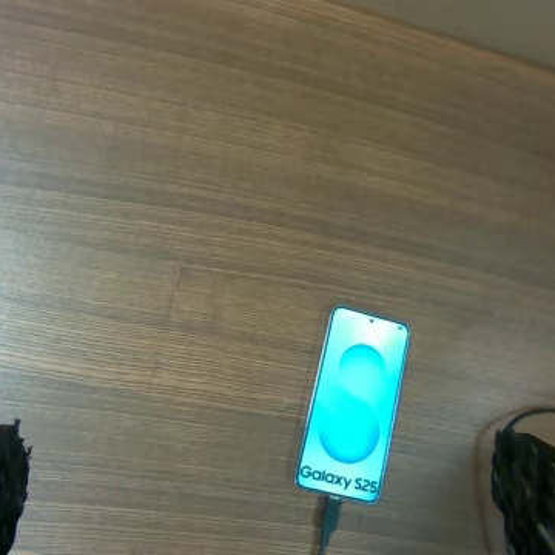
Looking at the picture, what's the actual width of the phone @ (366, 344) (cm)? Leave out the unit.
6.9
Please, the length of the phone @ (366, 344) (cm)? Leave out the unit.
14.6
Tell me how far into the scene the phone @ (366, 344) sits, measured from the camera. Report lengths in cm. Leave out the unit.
41.5
